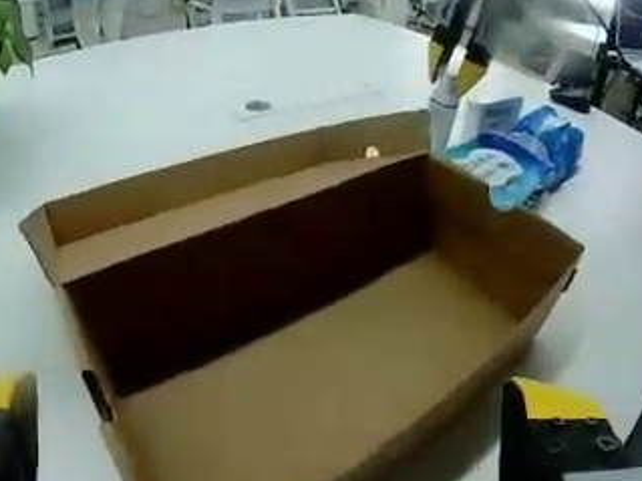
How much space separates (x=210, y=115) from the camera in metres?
0.57

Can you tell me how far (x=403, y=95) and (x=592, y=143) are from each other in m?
0.35

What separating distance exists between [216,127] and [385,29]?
772mm

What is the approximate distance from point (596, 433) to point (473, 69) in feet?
1.33

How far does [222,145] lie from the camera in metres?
0.50

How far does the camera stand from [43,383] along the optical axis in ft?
0.78

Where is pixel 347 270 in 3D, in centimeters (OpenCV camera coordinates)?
(2.1, 2.4, 33.8)

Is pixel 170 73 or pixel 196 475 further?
pixel 170 73

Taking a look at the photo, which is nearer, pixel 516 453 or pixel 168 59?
pixel 516 453

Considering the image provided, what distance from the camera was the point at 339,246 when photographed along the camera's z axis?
1.047 feet

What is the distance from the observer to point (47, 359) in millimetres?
252

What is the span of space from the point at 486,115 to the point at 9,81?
91.8cm

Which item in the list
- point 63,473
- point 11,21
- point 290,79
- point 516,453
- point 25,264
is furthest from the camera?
point 290,79

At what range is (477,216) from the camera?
31.7 centimetres

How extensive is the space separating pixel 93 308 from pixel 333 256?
175mm

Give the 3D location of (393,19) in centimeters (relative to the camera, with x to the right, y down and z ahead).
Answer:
(72.0, -201.2, 350.6)

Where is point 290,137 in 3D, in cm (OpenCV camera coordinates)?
(-3.1, -10.8, 43.9)

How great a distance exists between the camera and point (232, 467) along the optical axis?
0.22 m

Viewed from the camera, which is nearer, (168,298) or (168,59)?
(168,298)

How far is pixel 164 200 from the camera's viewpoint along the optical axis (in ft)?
1.21

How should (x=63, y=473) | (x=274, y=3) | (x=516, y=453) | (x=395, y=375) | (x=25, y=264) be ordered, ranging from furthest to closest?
(x=274, y=3), (x=25, y=264), (x=395, y=375), (x=63, y=473), (x=516, y=453)

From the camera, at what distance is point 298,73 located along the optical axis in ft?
2.39

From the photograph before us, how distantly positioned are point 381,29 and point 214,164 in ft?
2.96
